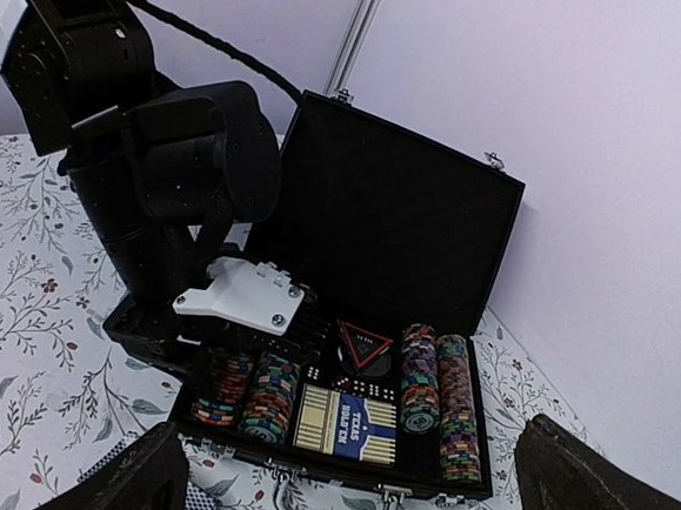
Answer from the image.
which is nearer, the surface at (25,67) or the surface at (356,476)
surface at (25,67)
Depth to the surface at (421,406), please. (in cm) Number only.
36.2
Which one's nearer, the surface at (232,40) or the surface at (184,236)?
surface at (184,236)
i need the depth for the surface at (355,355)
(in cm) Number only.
40.7
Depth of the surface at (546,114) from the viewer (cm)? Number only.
47.3
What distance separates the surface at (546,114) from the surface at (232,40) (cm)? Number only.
56.2
